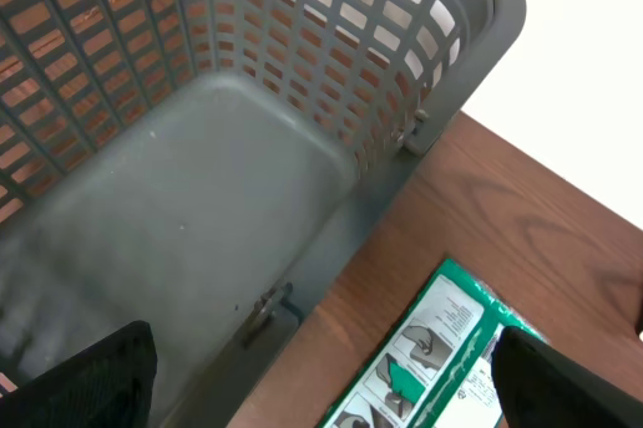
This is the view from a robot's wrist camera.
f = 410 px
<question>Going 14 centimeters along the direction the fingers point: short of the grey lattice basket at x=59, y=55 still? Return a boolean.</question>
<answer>True</answer>
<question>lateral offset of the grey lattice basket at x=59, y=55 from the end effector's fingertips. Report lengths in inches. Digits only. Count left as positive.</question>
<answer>8</answer>
